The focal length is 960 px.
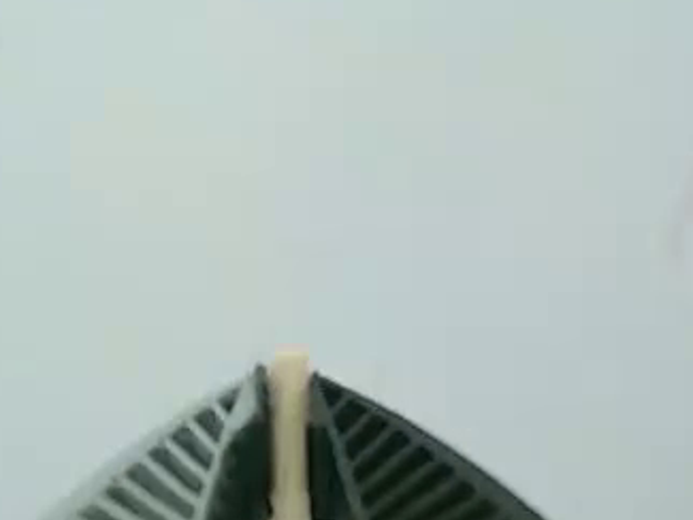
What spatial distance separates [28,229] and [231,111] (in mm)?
116

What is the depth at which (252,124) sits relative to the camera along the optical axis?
0.456 metres

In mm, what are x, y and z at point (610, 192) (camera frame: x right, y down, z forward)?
(127, -32, 458)

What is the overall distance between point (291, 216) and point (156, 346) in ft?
0.312

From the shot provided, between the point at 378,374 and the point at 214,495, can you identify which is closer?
the point at 214,495

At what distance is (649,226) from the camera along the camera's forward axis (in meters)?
0.462

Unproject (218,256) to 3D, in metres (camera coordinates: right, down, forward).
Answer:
(-0.063, -0.002, 0.474)

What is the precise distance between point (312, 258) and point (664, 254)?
172 mm

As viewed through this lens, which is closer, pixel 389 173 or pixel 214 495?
pixel 214 495

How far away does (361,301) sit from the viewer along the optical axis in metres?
0.476

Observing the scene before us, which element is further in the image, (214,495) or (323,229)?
(323,229)

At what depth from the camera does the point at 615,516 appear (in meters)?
0.501

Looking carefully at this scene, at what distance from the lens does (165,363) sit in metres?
0.487

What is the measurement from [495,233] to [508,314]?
1.65 inches

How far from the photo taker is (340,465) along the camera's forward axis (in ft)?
0.369

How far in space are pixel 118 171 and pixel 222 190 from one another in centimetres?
5.1

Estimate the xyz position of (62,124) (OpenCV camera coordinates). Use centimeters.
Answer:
(-13.5, -6.5, 46.1)

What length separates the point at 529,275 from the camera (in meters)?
0.470

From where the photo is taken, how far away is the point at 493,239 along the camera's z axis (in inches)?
18.34

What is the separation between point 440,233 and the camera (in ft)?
1.528

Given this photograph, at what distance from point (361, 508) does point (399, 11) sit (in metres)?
0.364
